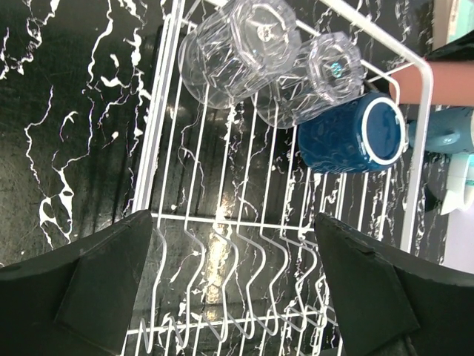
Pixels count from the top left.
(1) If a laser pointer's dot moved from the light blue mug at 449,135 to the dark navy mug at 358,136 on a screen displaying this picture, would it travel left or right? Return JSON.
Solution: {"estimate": "left"}
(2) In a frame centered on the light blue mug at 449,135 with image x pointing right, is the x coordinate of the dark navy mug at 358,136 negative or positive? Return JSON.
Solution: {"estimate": "negative"}
